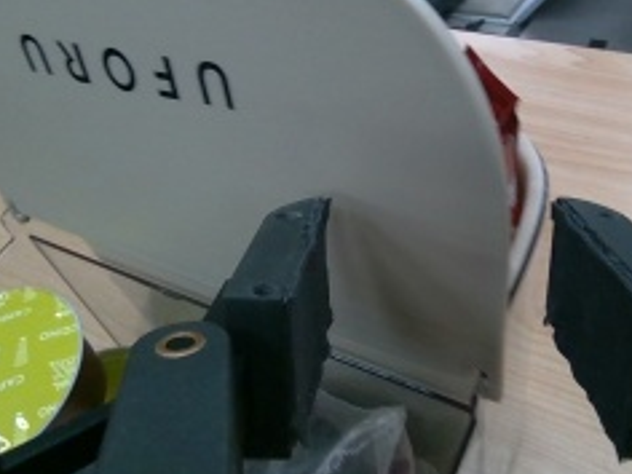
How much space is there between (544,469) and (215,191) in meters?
0.182

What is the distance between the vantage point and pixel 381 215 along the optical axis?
9.1 cm

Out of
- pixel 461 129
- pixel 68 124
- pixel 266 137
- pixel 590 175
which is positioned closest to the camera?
pixel 461 129

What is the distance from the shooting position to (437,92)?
74 millimetres

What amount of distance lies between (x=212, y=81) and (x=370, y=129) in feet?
0.093

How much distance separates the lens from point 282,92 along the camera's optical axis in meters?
0.088

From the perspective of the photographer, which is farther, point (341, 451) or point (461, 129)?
point (341, 451)

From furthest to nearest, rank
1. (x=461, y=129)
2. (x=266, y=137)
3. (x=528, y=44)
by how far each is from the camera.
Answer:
(x=528, y=44) > (x=266, y=137) > (x=461, y=129)

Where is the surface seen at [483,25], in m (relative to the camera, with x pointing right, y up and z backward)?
(0.512, 0.649, -1.705)

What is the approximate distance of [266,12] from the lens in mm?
81

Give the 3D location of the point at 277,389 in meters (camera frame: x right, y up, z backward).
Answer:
(-0.005, -0.019, -0.075)

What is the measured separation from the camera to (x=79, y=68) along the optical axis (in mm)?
116

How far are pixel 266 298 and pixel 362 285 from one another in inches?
1.43

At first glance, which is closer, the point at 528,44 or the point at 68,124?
the point at 68,124

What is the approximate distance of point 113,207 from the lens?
0.157 m

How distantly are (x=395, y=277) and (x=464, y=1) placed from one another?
1.972 metres

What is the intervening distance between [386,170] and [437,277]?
0.064 ft

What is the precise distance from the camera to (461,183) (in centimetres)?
8.0

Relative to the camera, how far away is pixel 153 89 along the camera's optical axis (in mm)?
104

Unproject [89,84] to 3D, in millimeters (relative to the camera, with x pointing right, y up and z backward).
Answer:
(-43, 30, -118)

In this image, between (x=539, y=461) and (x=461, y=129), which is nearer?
(x=461, y=129)

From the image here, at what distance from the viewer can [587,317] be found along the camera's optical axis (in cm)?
8.1

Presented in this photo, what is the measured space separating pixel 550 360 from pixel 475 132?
0.684 feet
